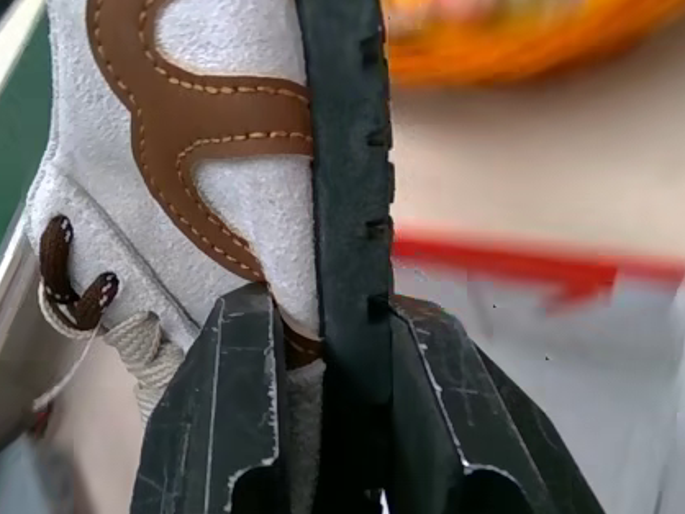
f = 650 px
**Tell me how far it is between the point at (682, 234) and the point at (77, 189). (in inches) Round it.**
approx. 10 in

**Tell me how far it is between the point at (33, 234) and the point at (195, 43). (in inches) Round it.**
approx. 2 in

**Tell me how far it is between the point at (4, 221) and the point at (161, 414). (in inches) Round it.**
approx. 14 in

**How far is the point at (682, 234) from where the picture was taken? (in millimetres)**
approx. 288 mm

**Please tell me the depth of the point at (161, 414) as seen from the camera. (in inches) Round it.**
approx. 3 in

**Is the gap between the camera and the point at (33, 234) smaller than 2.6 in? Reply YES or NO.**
NO

